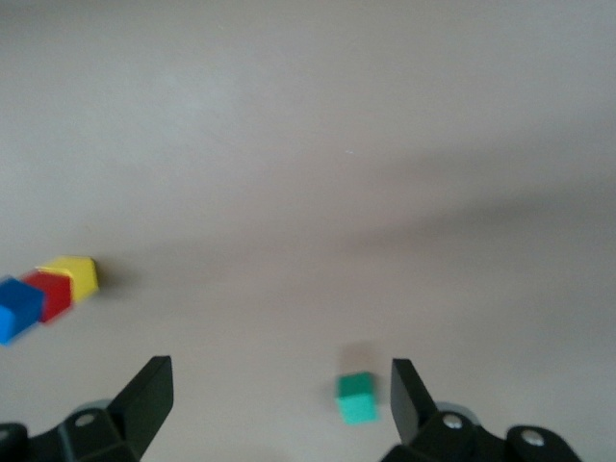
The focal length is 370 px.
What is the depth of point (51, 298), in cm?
46.1
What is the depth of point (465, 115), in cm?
44.2
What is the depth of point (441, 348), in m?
0.538
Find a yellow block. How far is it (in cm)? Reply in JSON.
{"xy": [80, 269], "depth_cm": 51.9}
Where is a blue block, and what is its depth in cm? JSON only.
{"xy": [20, 298], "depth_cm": 43.0}
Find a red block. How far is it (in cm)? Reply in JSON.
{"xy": [54, 286], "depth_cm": 46.9}
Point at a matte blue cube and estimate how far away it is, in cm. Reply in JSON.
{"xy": [356, 399], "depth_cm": 52.2}
